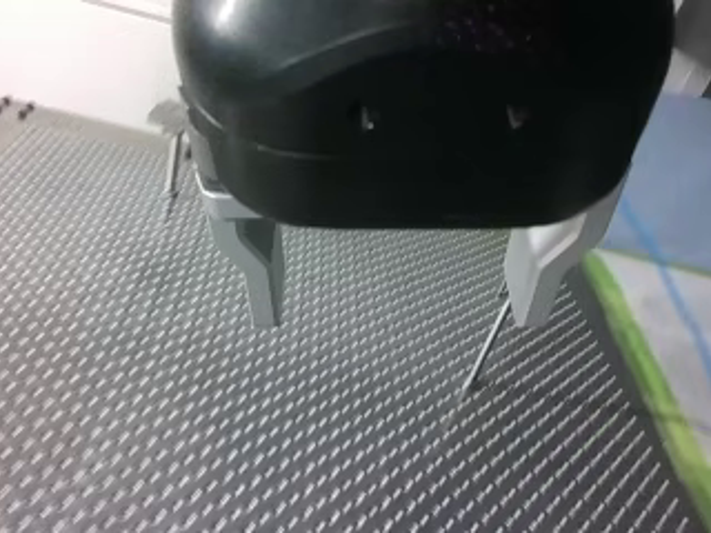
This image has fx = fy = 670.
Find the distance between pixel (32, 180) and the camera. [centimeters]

74.6

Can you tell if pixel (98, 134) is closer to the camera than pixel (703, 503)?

no

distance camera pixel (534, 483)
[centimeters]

56.5

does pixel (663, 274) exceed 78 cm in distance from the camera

yes

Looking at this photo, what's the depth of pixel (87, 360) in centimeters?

54.4

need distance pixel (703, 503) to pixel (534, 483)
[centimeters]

16.6

